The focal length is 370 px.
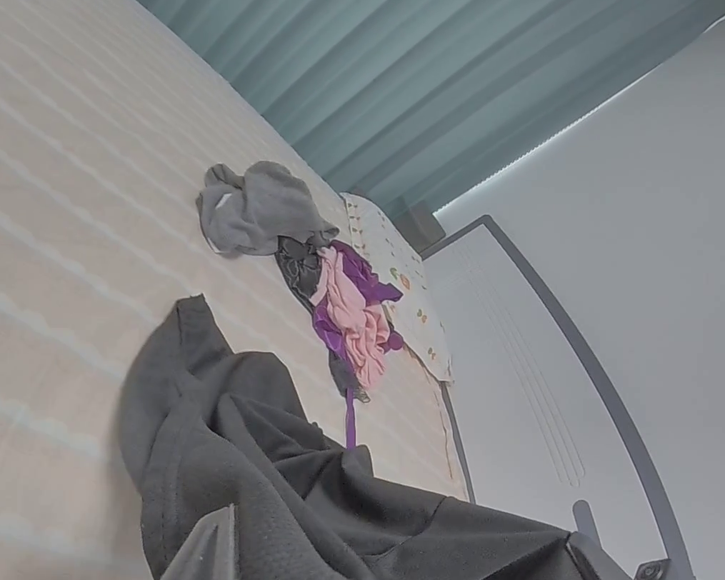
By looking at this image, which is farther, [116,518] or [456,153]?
[456,153]

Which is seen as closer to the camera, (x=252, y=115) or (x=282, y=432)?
(x=282, y=432)

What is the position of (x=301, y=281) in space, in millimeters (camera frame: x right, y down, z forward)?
(-110, -17, 671)

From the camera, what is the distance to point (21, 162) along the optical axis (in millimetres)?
267

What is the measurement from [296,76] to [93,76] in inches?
46.32

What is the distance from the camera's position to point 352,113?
163.1cm

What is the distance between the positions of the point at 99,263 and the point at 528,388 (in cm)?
106.3

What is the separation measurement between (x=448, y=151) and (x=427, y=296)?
0.841 meters

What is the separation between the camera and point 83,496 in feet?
0.595

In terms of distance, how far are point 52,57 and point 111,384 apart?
21.45 inches

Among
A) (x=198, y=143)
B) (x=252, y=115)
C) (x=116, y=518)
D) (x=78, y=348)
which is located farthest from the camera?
(x=252, y=115)

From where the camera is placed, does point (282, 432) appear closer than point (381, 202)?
Yes

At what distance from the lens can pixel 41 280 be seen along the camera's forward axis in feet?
0.773

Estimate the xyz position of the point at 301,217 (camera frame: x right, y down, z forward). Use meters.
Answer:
(-0.100, -0.124, 0.624)

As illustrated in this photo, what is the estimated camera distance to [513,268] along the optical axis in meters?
1.364

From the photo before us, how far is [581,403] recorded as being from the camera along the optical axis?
2.974 feet

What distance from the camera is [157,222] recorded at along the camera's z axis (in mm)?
420

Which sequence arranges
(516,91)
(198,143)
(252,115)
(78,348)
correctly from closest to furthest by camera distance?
(78,348), (198,143), (252,115), (516,91)

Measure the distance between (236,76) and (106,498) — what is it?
1688mm

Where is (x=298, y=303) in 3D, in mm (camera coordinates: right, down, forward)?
(-112, 23, 652)

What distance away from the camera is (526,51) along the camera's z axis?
1.543 meters

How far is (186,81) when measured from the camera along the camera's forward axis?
2.715 feet

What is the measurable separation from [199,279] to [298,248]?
0.270 m
